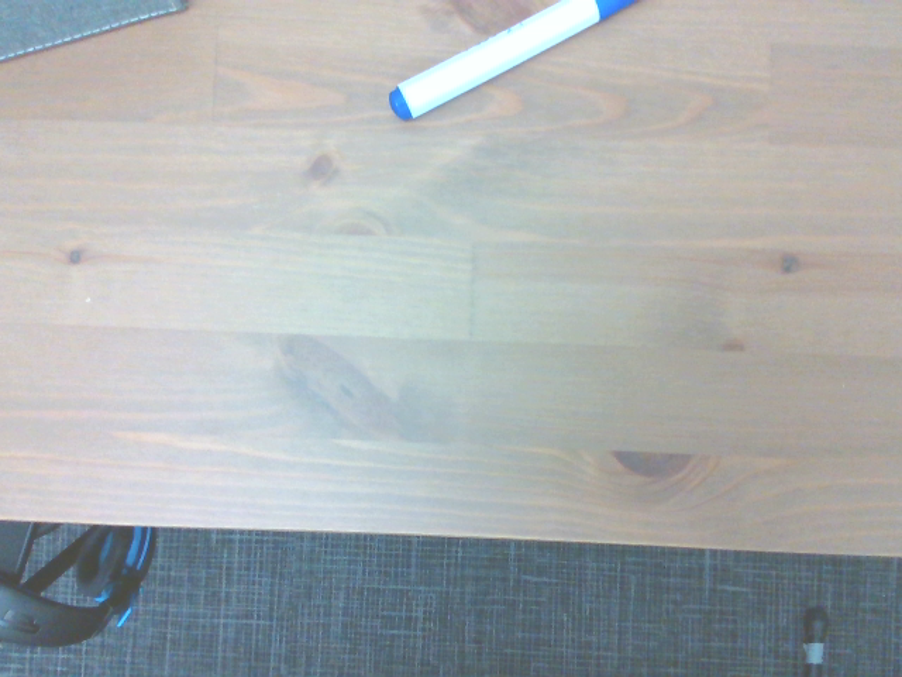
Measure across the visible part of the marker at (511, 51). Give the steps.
Actual span ≈ 1.6 cm
Edge pixels: (501, 32), (518, 64)
Apparent span = √((518 − 501)² + (64 − 32)²) = 36 px
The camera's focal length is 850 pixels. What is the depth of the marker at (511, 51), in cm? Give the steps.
Distance = focal length × actual span / apparent span = 850 × 1.6 / 36 = 37.8 cm
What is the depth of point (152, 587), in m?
1.069
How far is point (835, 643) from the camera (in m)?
1.065
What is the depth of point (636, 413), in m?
0.387
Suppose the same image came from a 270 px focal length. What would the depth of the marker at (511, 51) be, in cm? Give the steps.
Distance = focal length × actual span / apparent span = 270 × 1.6 / 36 = 12.0 cm
